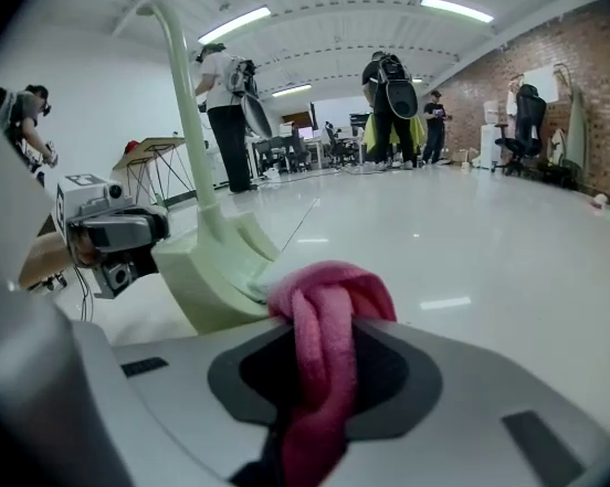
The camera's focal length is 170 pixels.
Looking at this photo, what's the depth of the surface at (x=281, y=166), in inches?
194
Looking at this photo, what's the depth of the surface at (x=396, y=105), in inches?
49
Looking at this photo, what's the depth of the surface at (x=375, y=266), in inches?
10
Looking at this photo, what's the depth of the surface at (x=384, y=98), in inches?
52
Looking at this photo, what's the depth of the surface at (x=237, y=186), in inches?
66
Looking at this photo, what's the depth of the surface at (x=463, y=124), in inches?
93
